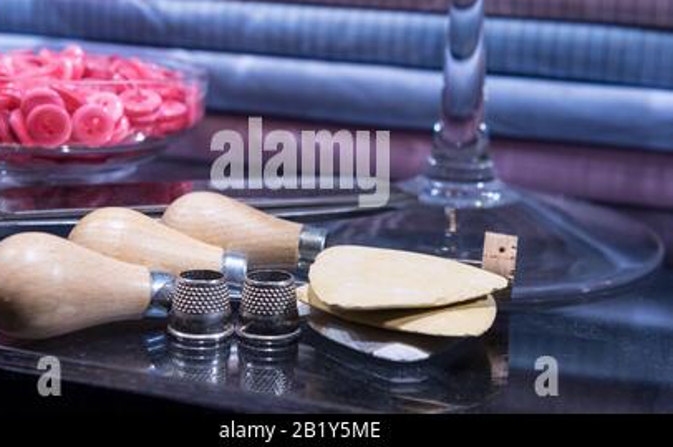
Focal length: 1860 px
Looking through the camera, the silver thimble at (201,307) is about fifty-eight centimetres away.
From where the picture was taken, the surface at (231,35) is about ninety centimetres away.
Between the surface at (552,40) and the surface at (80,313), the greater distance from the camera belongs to the surface at (552,40).
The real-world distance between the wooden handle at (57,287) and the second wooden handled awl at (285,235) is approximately ten centimetres.
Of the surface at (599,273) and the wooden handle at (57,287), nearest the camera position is the wooden handle at (57,287).
